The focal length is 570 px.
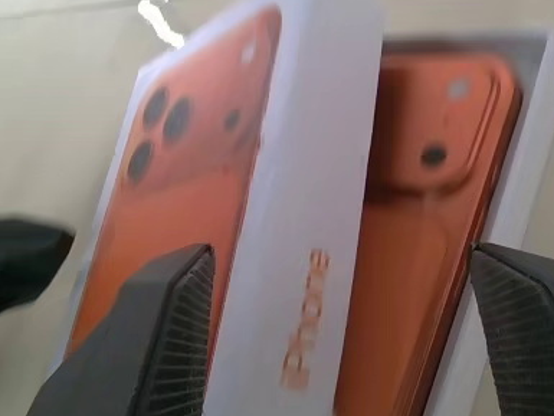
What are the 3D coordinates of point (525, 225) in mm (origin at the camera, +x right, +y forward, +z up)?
(67, 150, -5)

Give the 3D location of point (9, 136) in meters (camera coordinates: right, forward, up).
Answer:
(-0.164, 0.353, 0.044)

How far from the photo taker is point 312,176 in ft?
0.429

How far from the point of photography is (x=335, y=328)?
127 millimetres

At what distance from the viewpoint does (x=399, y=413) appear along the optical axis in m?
0.124

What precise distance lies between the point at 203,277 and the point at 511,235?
86 millimetres

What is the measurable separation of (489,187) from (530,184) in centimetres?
1.8

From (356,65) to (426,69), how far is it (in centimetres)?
2.8

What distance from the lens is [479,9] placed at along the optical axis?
0.196 m

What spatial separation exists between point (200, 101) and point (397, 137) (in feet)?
0.199

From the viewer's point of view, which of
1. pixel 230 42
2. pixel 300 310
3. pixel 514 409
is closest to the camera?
pixel 514 409

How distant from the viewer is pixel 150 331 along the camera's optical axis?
69mm

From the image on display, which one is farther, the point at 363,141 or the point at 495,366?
the point at 363,141

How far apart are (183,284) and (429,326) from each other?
7.1cm

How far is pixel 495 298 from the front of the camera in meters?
0.093

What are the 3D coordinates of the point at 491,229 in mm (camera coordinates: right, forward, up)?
(51, 134, -5)

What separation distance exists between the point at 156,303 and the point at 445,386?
0.080 meters

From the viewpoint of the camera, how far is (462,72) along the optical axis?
15.5cm

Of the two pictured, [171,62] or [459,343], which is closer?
[459,343]

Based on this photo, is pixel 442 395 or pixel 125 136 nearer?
pixel 442 395

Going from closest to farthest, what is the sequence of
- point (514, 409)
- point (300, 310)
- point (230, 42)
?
point (514, 409) → point (300, 310) → point (230, 42)

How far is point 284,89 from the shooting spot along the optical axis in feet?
0.441

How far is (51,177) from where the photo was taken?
30.1 cm
